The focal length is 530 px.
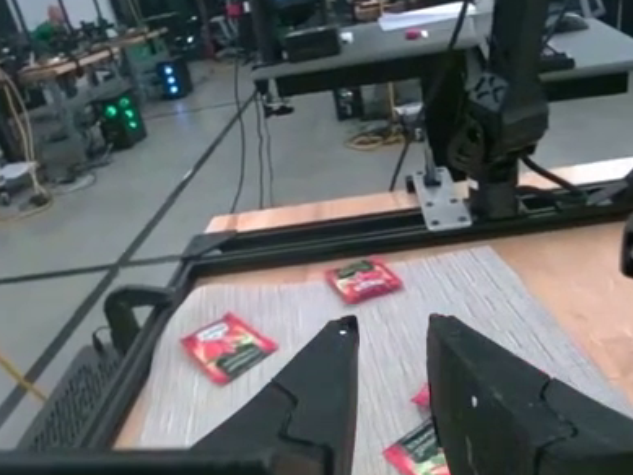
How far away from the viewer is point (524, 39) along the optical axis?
48.0 centimetres

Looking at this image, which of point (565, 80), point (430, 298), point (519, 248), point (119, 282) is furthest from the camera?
point (119, 282)

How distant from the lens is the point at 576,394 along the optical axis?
68mm

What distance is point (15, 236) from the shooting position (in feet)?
10.822

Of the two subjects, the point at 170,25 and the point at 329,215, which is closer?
the point at 329,215

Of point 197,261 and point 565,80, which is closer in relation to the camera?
point 197,261

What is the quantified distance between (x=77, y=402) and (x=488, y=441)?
0.960 m

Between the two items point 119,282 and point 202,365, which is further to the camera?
point 119,282

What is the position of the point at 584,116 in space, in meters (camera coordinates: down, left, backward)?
(-0.772, -1.711, -3.270)

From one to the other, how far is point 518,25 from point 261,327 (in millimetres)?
373

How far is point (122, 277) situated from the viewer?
256.7 centimetres

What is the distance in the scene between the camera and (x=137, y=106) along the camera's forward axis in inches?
187.70

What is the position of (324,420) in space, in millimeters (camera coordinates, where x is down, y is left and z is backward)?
(22, -1, -64)

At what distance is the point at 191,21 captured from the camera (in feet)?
16.772

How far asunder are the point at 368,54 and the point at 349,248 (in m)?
0.553

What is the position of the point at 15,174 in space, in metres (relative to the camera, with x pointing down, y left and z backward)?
(-0.446, 2.141, -3.814)

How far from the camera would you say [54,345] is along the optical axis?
2.145 metres

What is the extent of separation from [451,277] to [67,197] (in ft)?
12.451

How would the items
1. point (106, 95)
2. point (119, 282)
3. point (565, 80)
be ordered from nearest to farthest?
point (565, 80) < point (119, 282) < point (106, 95)

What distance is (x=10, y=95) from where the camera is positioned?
12.449 feet

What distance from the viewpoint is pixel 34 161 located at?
154.92 inches

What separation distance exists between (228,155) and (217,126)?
37.38 inches

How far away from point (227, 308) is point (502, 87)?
0.351 meters
